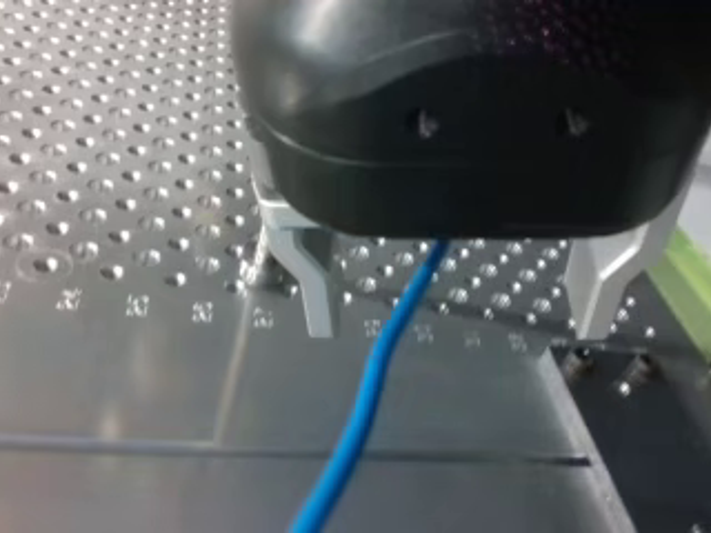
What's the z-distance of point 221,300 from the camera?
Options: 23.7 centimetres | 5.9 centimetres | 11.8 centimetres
23.7 centimetres
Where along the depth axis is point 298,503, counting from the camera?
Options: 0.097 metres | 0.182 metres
0.182 metres
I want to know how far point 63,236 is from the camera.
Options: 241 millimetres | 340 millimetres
241 millimetres
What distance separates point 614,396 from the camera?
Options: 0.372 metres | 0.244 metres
0.244 metres
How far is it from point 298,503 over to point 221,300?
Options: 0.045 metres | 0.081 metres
0.081 metres
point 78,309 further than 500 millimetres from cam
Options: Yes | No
No
